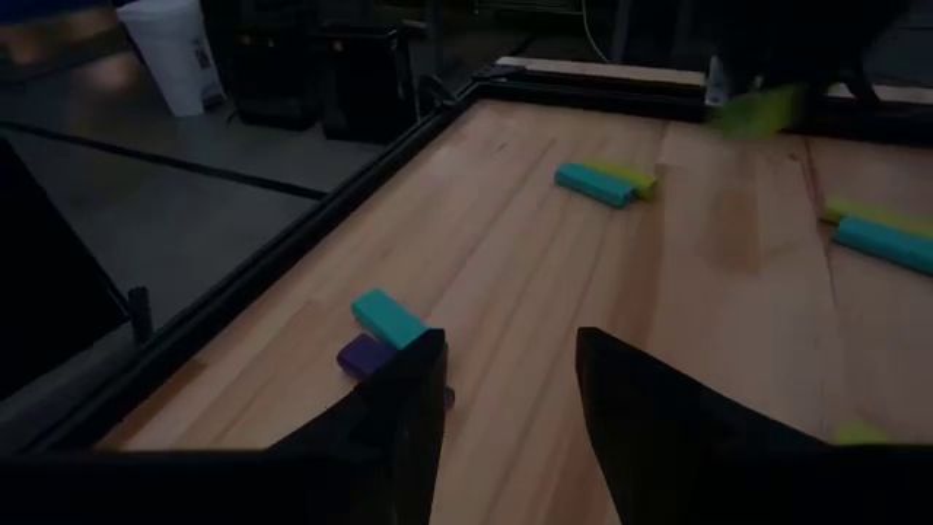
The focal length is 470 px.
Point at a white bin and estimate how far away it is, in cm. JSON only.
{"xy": [164, 22], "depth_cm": 263.2}
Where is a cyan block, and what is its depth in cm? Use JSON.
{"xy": [384, 315], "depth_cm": 31.7}
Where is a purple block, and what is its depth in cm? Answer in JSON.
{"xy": [365, 355], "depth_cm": 29.0}
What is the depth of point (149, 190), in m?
2.230
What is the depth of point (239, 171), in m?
2.327
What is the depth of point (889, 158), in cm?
46.5
